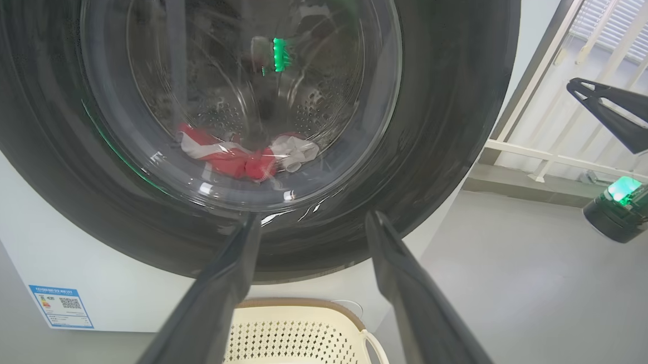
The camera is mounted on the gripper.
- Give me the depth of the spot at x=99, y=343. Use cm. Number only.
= 43.5
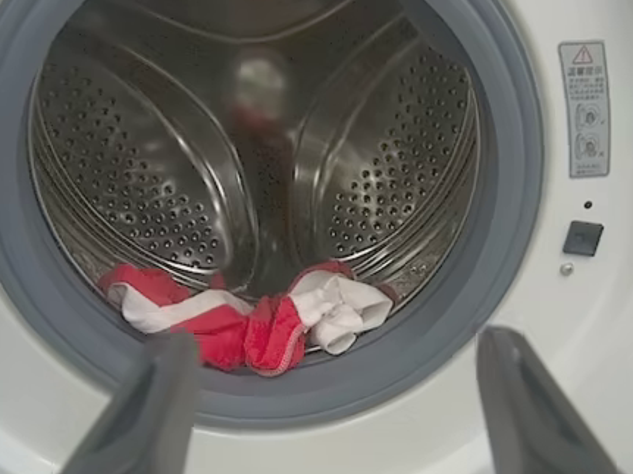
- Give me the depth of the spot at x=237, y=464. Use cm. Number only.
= 49.8
